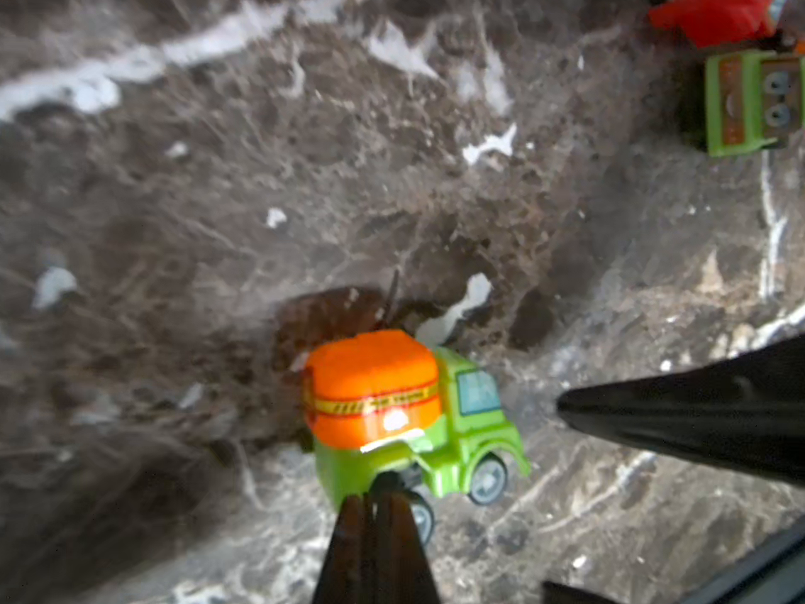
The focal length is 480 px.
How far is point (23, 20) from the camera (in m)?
0.09
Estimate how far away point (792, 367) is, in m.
0.09
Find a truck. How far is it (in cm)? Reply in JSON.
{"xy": [407, 422], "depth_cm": 10.1}
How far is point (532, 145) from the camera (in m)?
0.14
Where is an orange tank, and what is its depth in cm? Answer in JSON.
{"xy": [374, 398], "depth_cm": 9.9}
